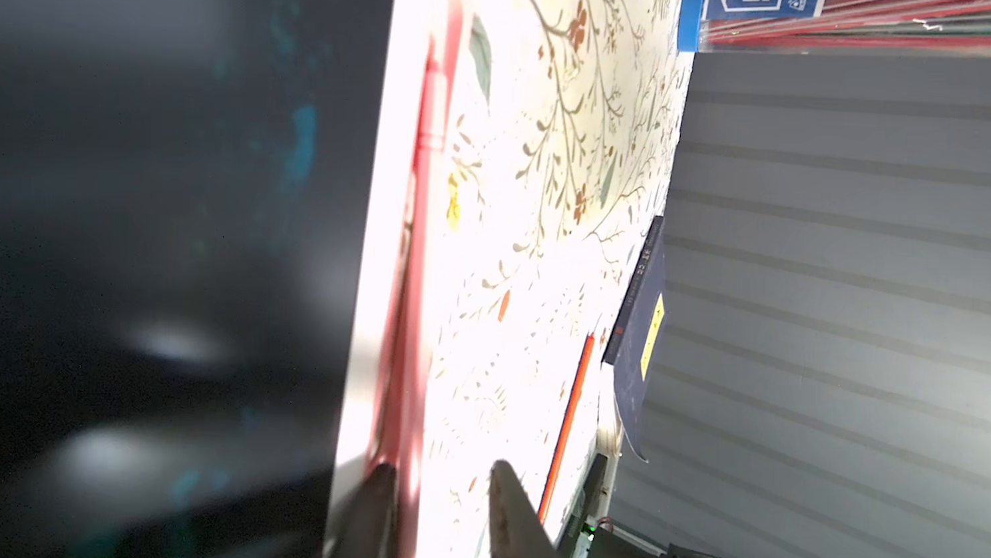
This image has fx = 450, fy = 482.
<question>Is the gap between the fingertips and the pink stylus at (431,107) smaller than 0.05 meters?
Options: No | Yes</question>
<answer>No</answer>
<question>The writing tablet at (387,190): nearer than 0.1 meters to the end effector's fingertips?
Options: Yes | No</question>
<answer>Yes</answer>
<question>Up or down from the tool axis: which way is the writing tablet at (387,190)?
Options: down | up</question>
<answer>up</answer>
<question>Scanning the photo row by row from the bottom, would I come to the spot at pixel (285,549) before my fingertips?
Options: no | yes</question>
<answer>yes</answer>
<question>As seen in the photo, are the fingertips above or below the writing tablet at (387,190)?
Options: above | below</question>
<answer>below</answer>
